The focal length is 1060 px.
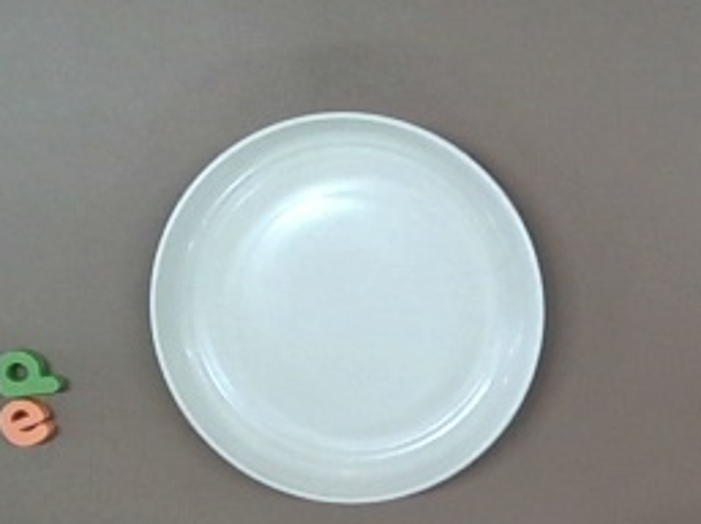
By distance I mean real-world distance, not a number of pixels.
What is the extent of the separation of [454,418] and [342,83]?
0.182 metres

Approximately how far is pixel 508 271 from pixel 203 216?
0.157 meters

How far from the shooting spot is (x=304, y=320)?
563mm

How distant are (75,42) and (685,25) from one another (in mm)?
309

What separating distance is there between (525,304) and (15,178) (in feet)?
0.896

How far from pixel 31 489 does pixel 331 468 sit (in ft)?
0.556

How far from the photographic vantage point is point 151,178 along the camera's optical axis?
1.876ft

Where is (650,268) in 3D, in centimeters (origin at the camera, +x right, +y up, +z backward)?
(15.7, -0.3, -54.0)

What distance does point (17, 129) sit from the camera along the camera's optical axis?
579mm

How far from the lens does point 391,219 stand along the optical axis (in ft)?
1.807

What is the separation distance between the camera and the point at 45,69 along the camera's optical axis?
574 mm

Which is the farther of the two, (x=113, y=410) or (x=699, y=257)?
(x=113, y=410)

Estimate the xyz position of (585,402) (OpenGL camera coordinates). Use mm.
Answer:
(126, -75, -551)

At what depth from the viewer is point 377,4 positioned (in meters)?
0.548

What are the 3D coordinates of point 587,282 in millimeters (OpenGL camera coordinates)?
(125, -11, -545)

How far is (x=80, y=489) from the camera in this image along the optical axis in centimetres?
59.4

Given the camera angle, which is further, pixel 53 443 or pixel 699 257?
pixel 53 443

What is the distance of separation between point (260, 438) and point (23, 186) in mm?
179

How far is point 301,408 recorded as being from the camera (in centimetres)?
56.7

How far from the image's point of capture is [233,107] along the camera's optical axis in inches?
22.16
